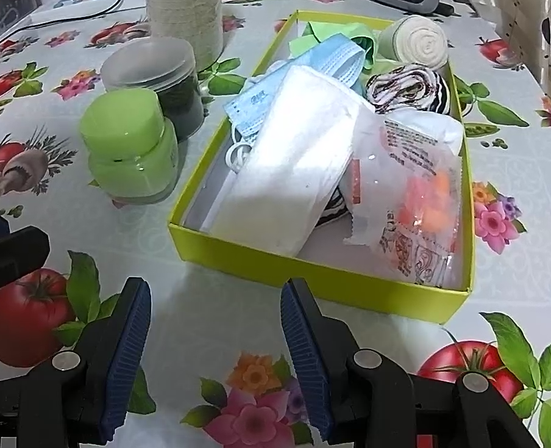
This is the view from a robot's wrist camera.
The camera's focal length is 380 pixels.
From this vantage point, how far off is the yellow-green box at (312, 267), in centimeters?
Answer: about 17 cm
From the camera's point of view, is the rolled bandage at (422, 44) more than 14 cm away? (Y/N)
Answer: Y
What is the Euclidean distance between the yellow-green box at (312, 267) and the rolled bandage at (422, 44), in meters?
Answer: about 0.19 m
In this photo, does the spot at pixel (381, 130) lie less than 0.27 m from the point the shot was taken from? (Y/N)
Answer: Y
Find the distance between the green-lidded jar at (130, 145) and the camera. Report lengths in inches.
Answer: about 8 in
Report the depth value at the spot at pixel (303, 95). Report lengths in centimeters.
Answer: about 17 cm
